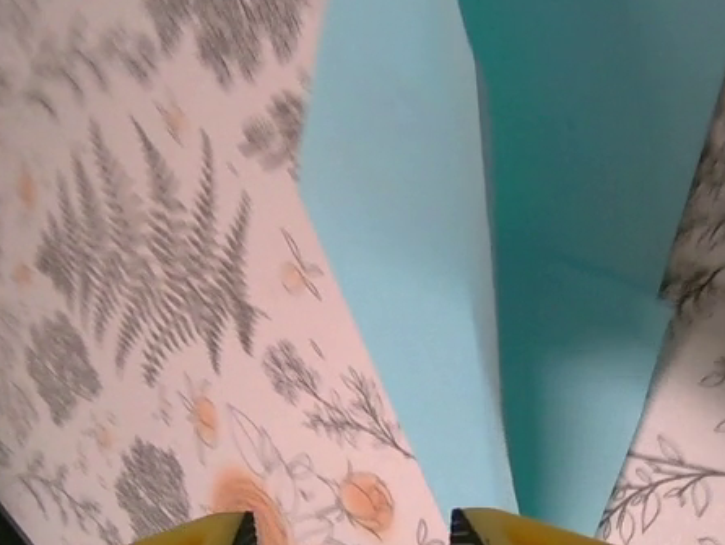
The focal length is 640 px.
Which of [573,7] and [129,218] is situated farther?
[129,218]

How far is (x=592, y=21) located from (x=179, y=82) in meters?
0.137

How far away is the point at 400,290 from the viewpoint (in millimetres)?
159

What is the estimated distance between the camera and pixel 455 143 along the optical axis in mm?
145

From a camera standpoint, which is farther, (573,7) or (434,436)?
(434,436)

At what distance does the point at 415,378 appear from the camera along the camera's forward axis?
15.8 centimetres

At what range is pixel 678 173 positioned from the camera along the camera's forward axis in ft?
0.380

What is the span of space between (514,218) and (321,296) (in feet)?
0.204

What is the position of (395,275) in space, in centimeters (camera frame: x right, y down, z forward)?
(0.8, 0.1, 15.9)

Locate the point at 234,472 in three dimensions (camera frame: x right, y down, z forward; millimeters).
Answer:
(-43, 67, 211)

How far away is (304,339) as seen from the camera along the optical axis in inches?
7.19

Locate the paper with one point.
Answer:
[555,152]

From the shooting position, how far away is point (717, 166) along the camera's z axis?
0.367 feet

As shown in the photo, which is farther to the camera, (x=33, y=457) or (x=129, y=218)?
(x=33, y=457)

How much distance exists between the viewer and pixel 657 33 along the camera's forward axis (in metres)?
0.116

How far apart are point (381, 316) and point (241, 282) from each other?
5.6 centimetres

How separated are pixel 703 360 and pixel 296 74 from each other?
0.401 feet

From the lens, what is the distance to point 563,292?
13.2 centimetres
